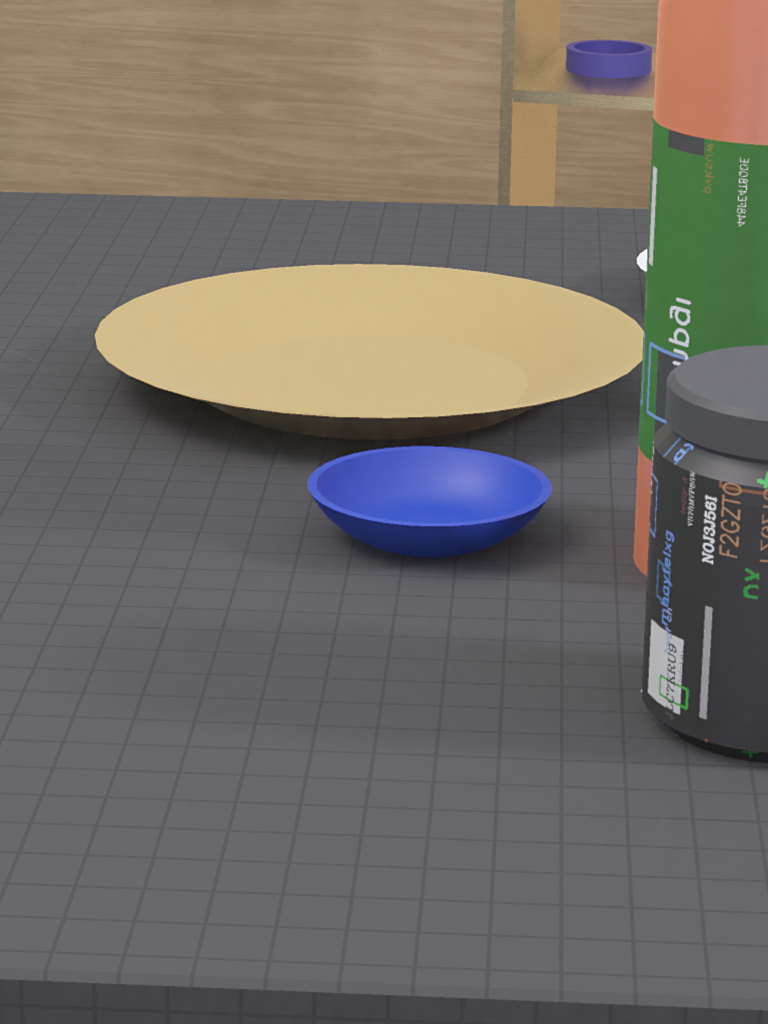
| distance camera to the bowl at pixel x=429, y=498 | 1.00 m |
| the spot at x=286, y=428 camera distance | 1.08 m |
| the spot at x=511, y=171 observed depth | 3.00 m |
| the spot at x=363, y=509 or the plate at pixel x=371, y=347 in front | the spot at x=363, y=509 |
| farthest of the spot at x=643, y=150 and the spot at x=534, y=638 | the spot at x=643, y=150 |
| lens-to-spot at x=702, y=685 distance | 0.81 m |
